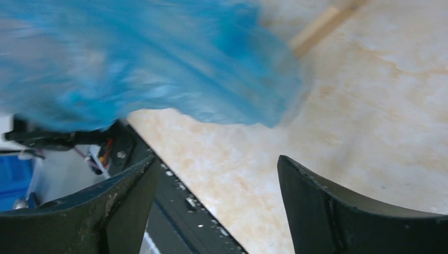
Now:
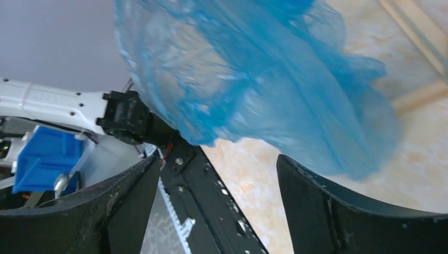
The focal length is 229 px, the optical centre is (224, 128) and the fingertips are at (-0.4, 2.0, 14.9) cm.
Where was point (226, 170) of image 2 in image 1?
[166, 151]
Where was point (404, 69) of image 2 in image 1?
[302, 2]
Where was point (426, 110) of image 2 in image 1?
[327, 40]
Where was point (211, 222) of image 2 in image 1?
[164, 207]
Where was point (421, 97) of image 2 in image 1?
[319, 27]
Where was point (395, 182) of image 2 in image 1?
[314, 121]
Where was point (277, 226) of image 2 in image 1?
[221, 193]
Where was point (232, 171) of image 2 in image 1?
[171, 151]
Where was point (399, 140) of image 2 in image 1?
[310, 77]
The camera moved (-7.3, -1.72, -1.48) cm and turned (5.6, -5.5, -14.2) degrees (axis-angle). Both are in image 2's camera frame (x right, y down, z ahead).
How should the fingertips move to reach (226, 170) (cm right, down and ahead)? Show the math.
In image 1: (166, 151)
Lens distortion: small
With the camera's turn undone = (166, 151) rotated by (-5.6, 5.5, 14.2) degrees = (182, 161)
Disparity in x = 182 - 226 = -44 px
Pixels from centre = 182 - 224 = -42 px
Depth = (focal length × move right - pixels from centre × move ahead) / disparity = (229 × (-7.3) - (-42) × (-1.48)) / (-44) = (-1671.7 - 62.16) / (-44) = -1733.86 / (-44) = 39.4 cm
Right of the camera = (x - centre x) × depth / focal length = (226 - 224) × 39.4 / 229 = 0.3 cm
Down from the camera = (y - centre y) × depth / focal length = (170 - 128) × 39.4 / 229 = 7.2 cm
Offset = (right, down, depth) - fingertips = (0.3, 7.2, 39.4) - (-0.4, 2.0, 14.9) = (0.7, 5.2, 24.5) cm
Between the fingers? no
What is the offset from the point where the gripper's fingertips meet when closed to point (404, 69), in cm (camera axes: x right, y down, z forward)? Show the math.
In image 1: (302, 2)
Lens distortion: small
With the camera's turn undone = (302, 2) rotated by (-5.6, 5.5, 14.2) degrees = (349, 50)
Disparity in x = 349 - 404 = -55 px
Pixels from centre = 349 - 224 = 125 px
Depth = (focal length × move right - pixels from centre × move ahead) / disparity = (229 × (-7.3) - 125 × (-1.48)) / (-55) = (-1671.7 - (-185)) / (-55) = -1486.7 / (-55) = 27.0 cm
Right of the camera ≈ 21.6 cm
Down from the camera ≈ -7.0 cm
Offset = (right, down, depth) - fingertips = (21.6, -7.0, 27.0) - (-0.4, 2.0, 14.9) = (22.0, -9.0, 12.1) cm
Between the fingers? no
